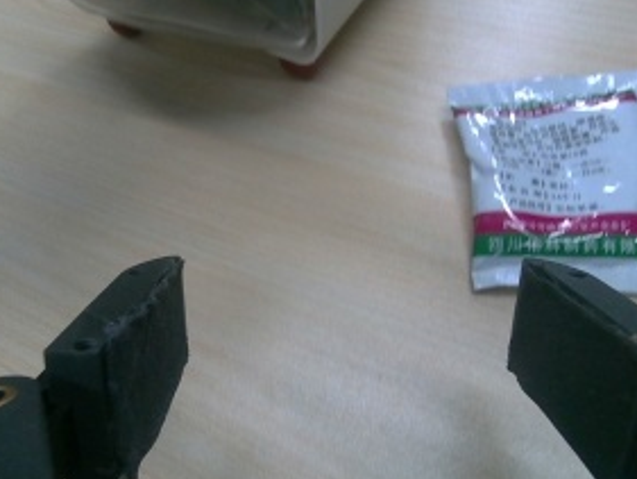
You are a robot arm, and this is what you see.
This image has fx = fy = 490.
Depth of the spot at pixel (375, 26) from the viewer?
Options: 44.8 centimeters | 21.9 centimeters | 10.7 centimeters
21.9 centimeters

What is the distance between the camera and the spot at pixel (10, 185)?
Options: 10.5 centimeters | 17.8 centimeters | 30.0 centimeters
17.8 centimeters

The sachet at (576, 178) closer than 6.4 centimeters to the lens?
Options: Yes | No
No

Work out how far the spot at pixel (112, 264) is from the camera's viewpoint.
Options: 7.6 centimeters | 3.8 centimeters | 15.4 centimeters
15.4 centimeters

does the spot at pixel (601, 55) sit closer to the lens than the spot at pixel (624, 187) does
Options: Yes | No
No

